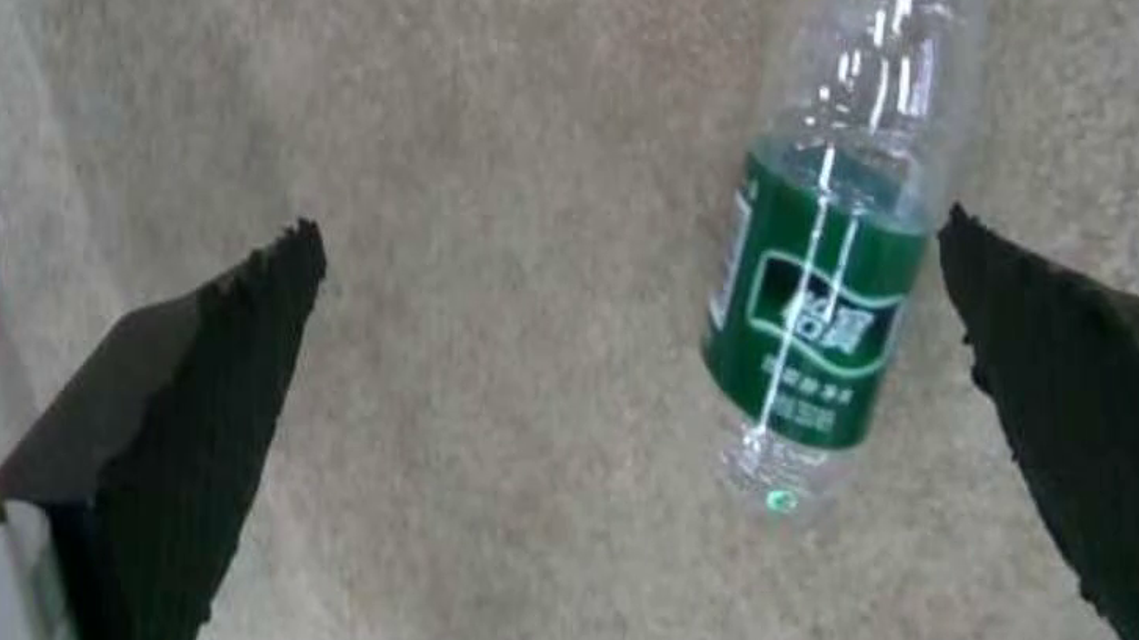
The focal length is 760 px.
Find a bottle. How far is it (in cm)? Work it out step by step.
Pixel: (849, 157)
Edge pixels: (767, 87), (968, 139)
Size in the image = √((968 - 767)² + (139 - 87)²) = 208 px
Real size ≈ 6.2 cm
Depth = focal length × real size / size in the image = 760 × 6.2 / 208 = 22.7 cm
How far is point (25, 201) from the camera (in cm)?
45.9
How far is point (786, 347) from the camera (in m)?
0.226
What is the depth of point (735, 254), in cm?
23.9
